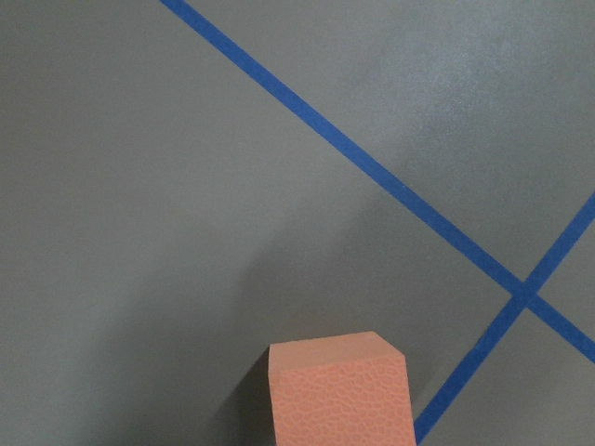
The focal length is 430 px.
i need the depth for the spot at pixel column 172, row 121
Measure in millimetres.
257 mm
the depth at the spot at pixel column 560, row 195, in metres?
0.260 m
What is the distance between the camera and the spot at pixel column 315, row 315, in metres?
0.249 m
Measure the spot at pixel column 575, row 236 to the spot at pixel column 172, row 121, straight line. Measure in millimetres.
252 mm
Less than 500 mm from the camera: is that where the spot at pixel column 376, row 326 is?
Yes
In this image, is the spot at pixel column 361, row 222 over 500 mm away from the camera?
No
